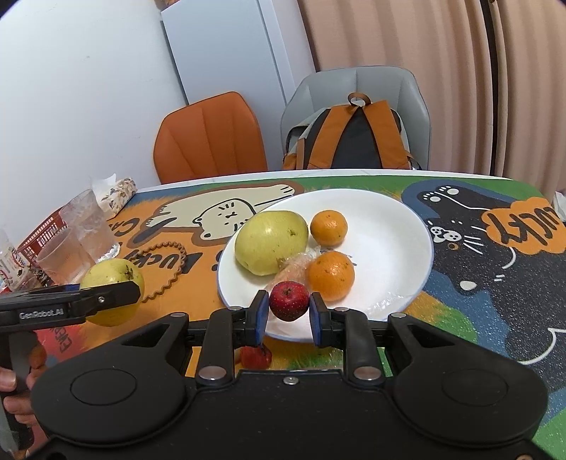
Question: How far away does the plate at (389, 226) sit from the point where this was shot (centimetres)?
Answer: approximately 26.8 cm

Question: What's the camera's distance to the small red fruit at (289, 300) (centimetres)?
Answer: approximately 12.8 cm

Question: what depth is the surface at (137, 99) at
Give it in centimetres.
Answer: approximately 86.5 cm

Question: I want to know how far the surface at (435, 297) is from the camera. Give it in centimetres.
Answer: approximately 21.1 cm

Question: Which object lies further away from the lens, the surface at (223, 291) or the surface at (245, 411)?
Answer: the surface at (223, 291)

